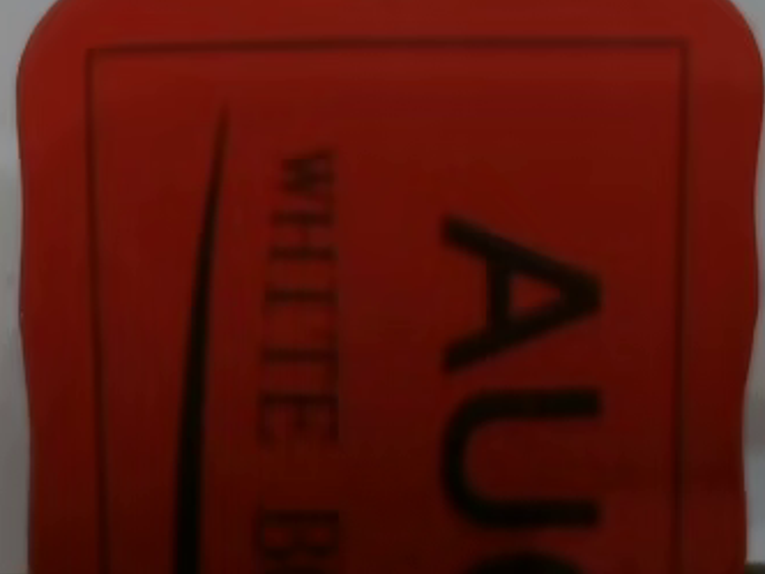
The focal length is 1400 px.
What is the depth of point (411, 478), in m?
0.102
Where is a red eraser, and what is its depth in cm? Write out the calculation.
Position in the image: (385, 386)
Edge pixels: (28, 391), (743, 391)
Size in the image = 743 - 28 = 715 px
True size ≈ 5.2 cm
Depth = focal length * true size / size in the image = 1400 * 5.2 / 715 = 10.2 cm
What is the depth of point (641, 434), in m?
0.102
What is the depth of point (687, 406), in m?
0.102
